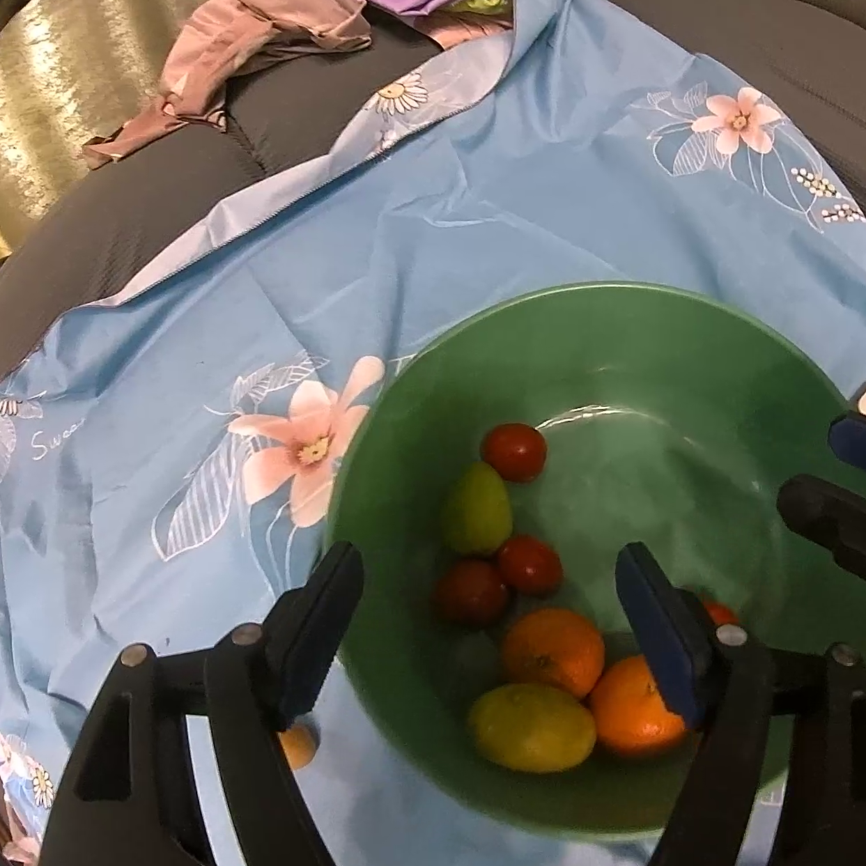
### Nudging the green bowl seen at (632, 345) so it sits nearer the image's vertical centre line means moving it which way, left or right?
left

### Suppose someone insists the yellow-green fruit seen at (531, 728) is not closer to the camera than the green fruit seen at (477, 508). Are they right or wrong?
wrong

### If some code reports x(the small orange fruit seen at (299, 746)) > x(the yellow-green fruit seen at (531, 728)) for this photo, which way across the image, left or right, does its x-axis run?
left

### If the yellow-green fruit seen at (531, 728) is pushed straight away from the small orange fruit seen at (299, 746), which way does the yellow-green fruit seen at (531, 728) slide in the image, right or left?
right

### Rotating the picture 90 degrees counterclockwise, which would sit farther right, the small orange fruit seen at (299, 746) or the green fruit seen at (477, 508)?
the small orange fruit

